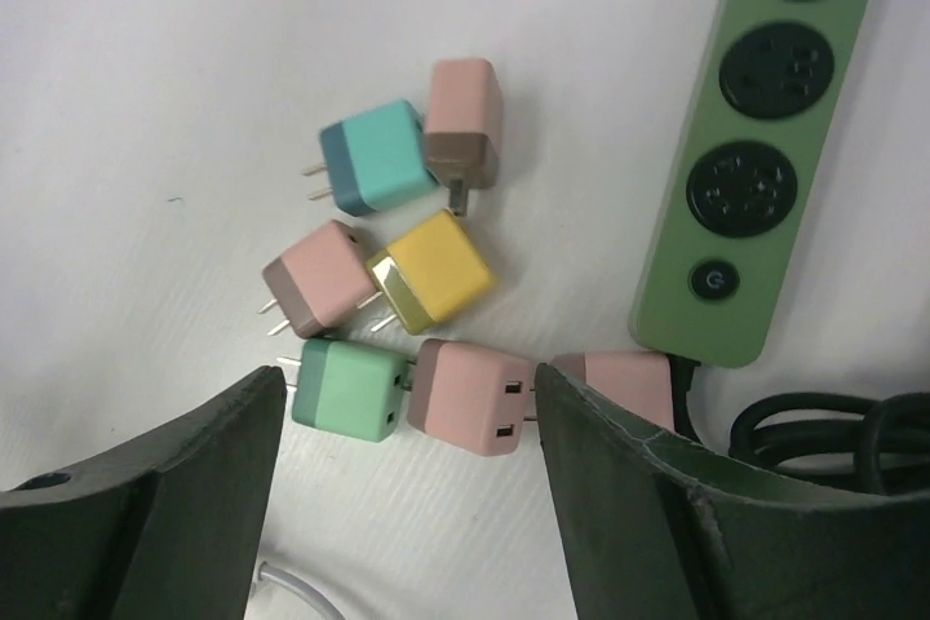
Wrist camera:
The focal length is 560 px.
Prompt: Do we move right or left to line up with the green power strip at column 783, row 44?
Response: right

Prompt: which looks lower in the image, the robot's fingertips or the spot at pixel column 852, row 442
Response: the spot at pixel column 852, row 442

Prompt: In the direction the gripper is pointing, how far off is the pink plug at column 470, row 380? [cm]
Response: 4.1

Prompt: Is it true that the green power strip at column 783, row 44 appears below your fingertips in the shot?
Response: no

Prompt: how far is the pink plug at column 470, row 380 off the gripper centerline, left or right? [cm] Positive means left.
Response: -2.5

